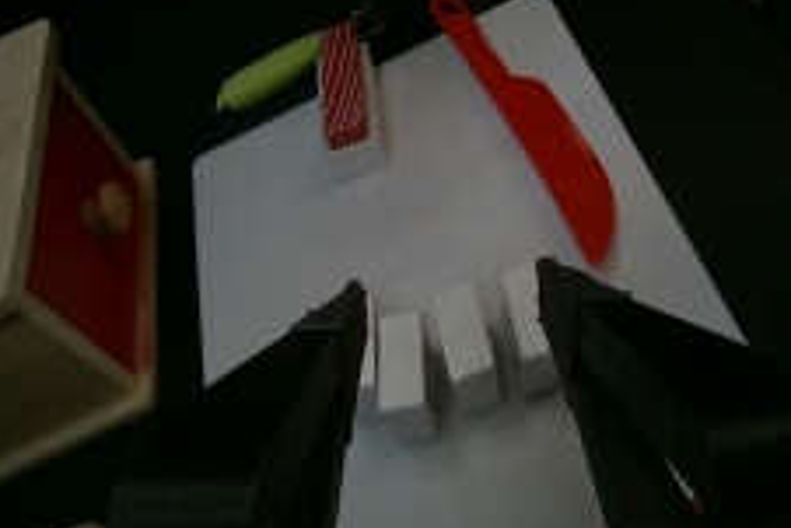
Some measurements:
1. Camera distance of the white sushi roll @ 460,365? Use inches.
9.8
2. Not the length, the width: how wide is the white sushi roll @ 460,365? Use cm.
2.0
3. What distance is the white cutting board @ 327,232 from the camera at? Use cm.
34.2
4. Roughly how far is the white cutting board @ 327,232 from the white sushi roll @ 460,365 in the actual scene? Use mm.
129
